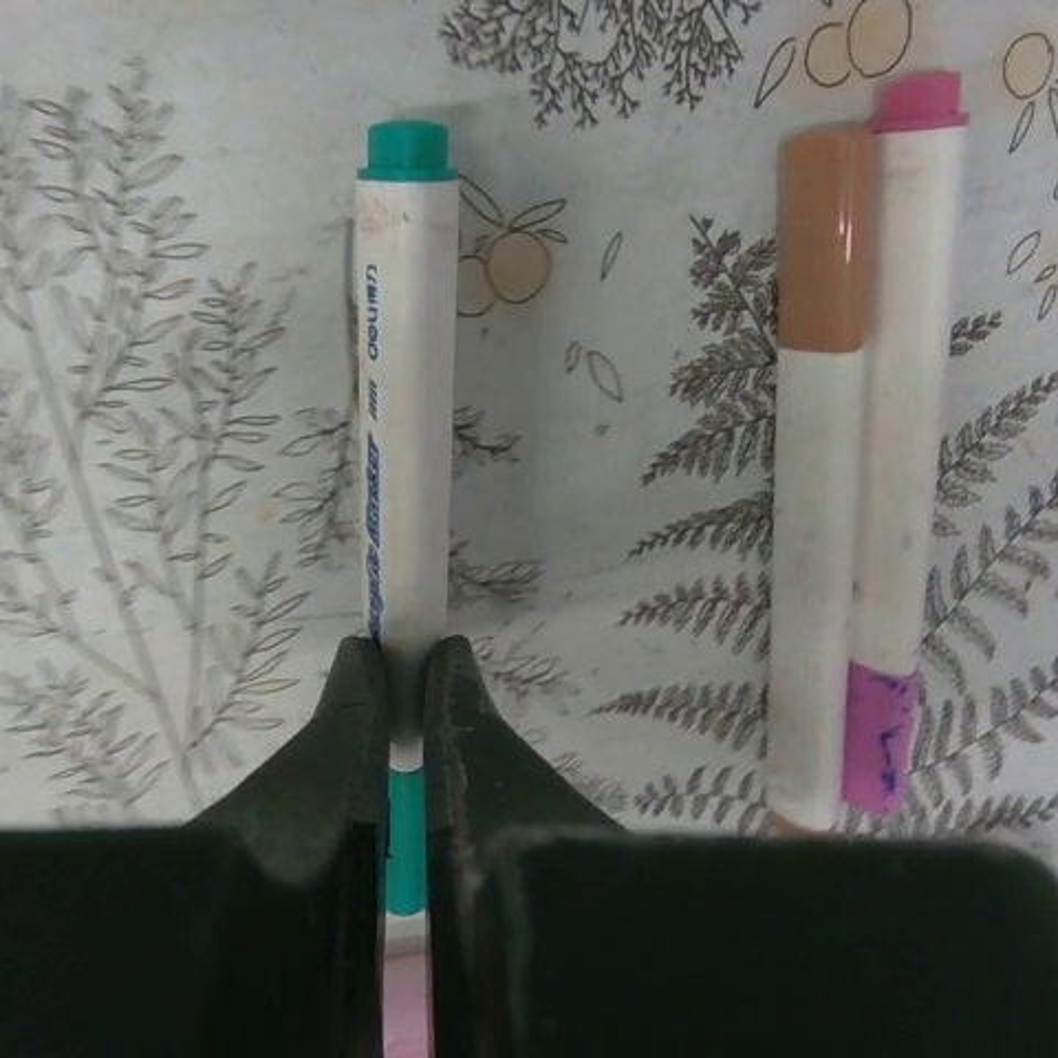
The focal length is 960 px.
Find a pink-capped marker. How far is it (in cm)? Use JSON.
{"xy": [922, 120], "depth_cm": 12.9}
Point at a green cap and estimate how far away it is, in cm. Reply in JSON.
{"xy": [408, 144], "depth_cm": 11.6}
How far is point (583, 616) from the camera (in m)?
0.163
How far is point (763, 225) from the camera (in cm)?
14.2
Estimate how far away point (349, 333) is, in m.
0.141
